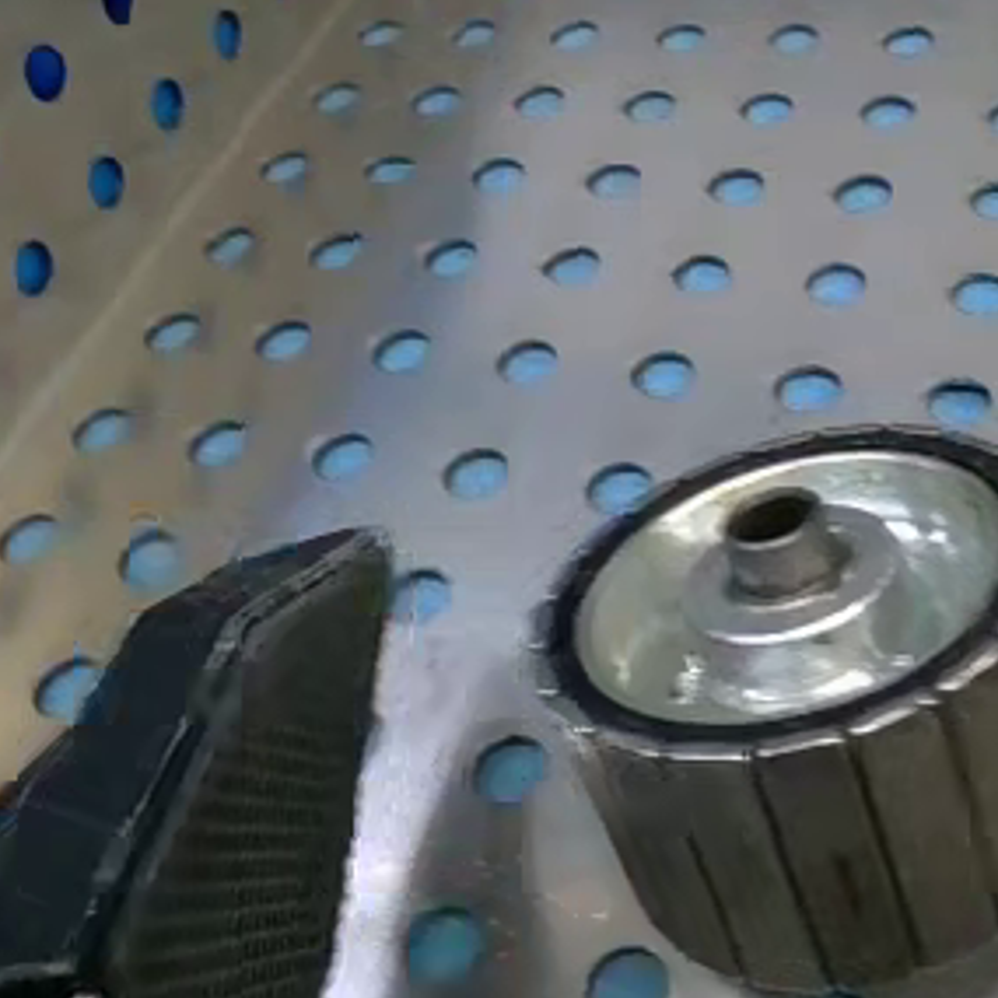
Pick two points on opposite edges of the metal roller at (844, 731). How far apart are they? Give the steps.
Physical size ≈ 3.7 cm
Edges: (752, 453), (923, 968)
Size in pixels = sqrt((923 - 752)^2 + (968 - 453)^2) = 543 px
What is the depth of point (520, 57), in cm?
18.1
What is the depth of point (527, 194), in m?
0.162
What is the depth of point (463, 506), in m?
0.132
